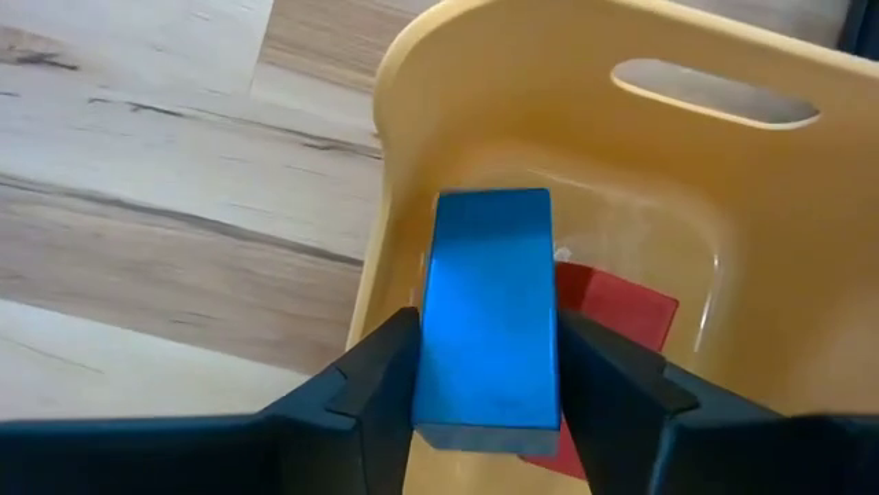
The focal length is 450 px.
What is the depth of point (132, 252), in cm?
15.0
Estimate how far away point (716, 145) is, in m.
0.121
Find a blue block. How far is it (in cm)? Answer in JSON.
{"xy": [488, 323], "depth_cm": 9.2}
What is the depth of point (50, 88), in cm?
14.5
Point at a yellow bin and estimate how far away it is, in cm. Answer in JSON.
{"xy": [659, 180], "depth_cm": 15.3}
